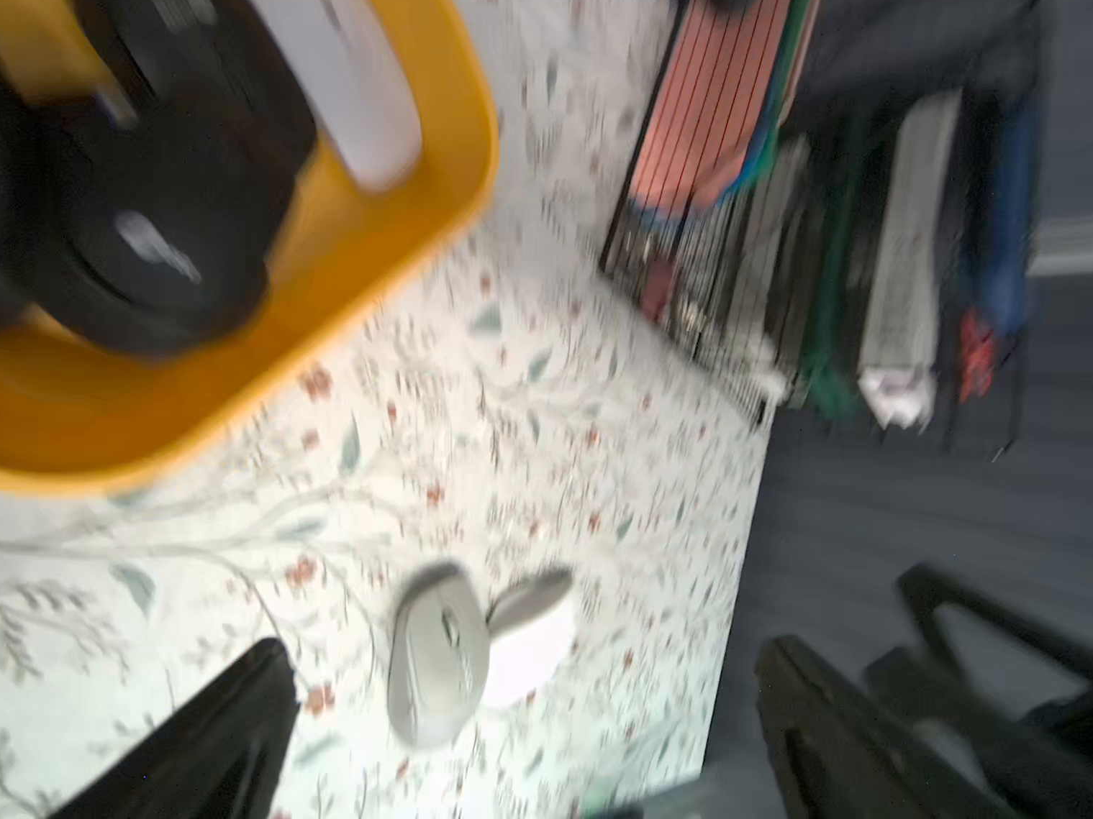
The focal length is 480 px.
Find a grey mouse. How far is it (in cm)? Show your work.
Pixel: (437, 670)
Endpoints: (392, 649), (488, 664)
Apparent size = √((488 − 392)² + (664 − 649)²) = 97 px
Real size ≈ 6.4 cm
Distance = focal length × real size / apparent size = 480 × 6.4 / 97 = 31.7 cm
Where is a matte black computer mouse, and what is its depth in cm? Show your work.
Pixel: (169, 20)
Endpoints: (134, 102), (257, 16)
Apparent size = √((257 − 134)² + (102 − 16)²) = 150 px
Real size ≈ 5.9 cm
Distance = focal length × real size / apparent size = 480 × 5.9 / 150 = 18.9 cm
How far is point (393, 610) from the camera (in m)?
0.304
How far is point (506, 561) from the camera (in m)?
0.369
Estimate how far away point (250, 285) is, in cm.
17.5
